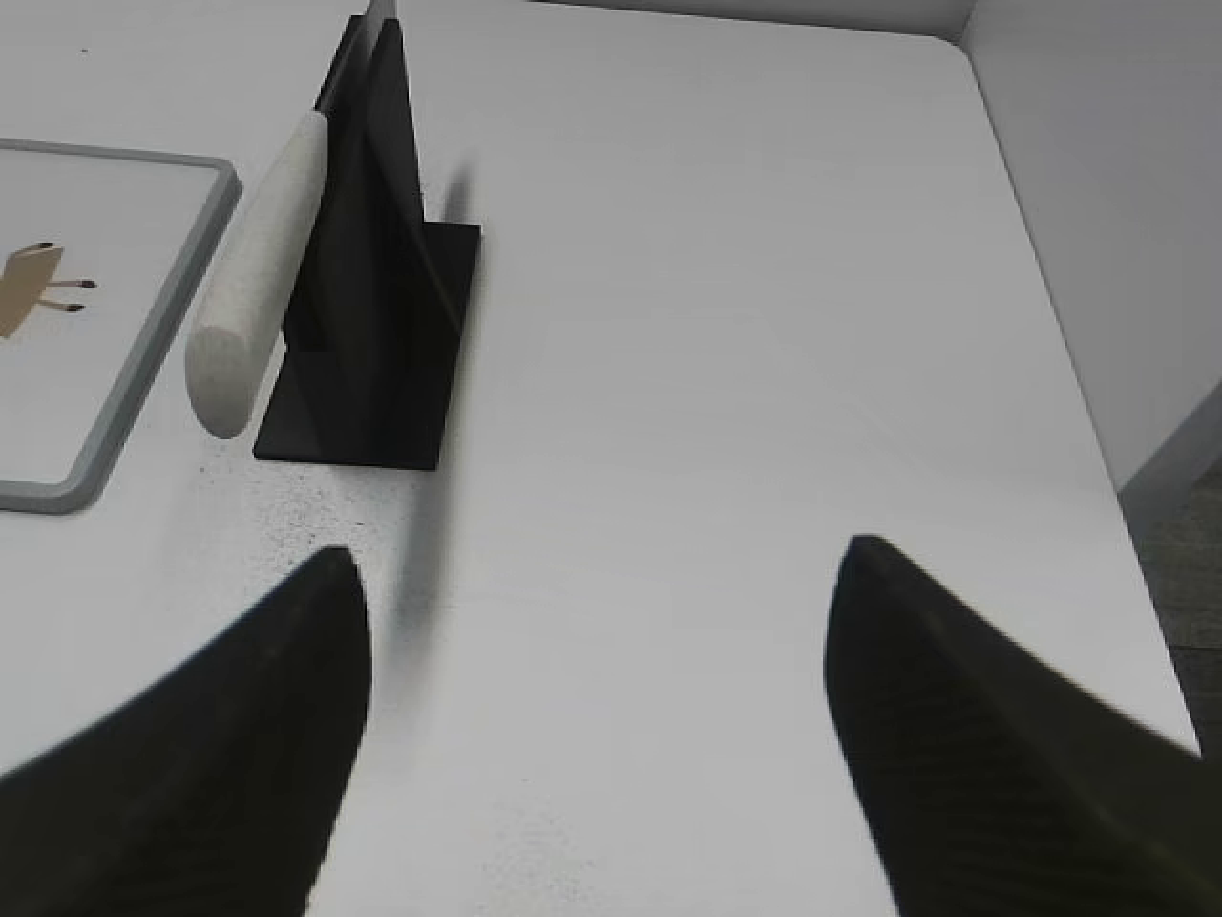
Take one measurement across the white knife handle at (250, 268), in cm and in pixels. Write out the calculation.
Actual size ≈ 2.2 cm
Edge pixels: (220, 258), (292, 283)
Apparent size = √((292 − 220)² + (283 − 258)²) = 76 px
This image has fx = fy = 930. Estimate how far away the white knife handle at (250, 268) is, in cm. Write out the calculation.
Distance from the camera = focal length × actual size / apparent size = 930 × 2.2 / 76 = 26.9 cm
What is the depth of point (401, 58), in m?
0.409
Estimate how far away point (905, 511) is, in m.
0.404
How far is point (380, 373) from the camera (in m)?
0.410
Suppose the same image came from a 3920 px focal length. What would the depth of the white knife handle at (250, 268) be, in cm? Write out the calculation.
Distance from the camera = focal length × actual size / apparent size = 3920 × 2.2 / 76 = 113.5 cm
